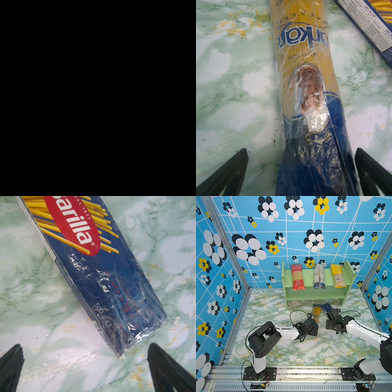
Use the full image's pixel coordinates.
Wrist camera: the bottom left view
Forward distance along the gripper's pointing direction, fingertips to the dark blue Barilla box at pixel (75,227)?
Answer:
about 0.063 metres
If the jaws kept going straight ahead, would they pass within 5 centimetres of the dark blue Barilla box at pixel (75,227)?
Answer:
nope
